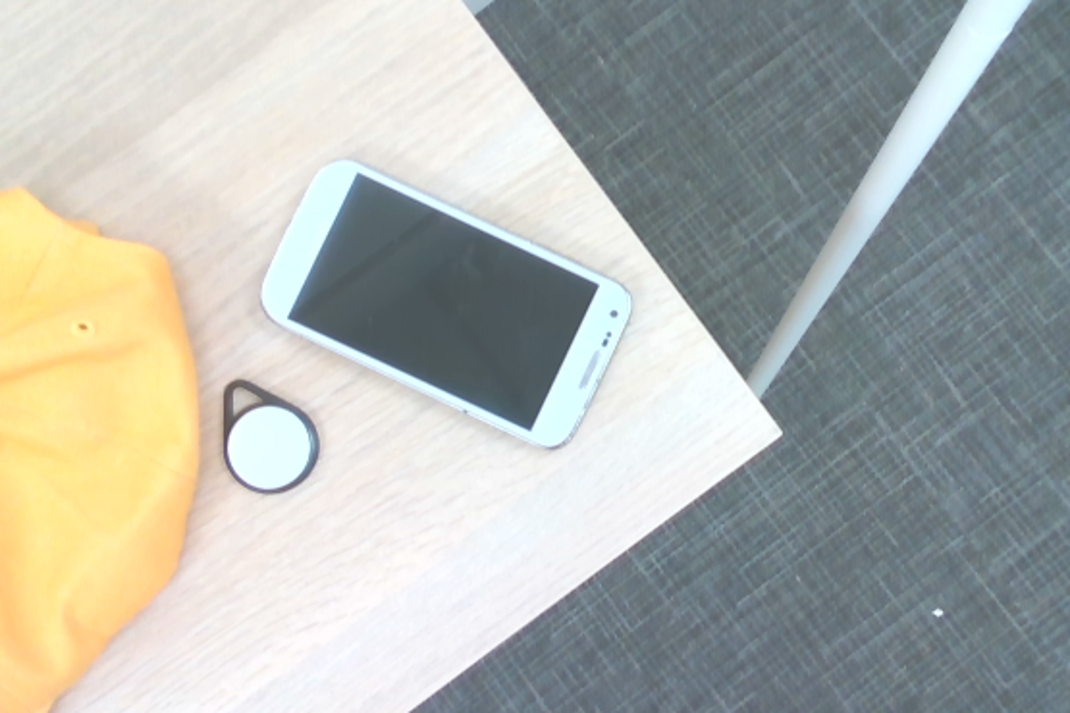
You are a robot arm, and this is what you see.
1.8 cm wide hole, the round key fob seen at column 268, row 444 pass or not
No

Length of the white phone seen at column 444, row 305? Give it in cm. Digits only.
13.3

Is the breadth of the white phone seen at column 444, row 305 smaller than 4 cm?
No

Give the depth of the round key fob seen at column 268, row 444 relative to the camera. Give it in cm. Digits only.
44.6

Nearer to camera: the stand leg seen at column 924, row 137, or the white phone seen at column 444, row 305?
white phone

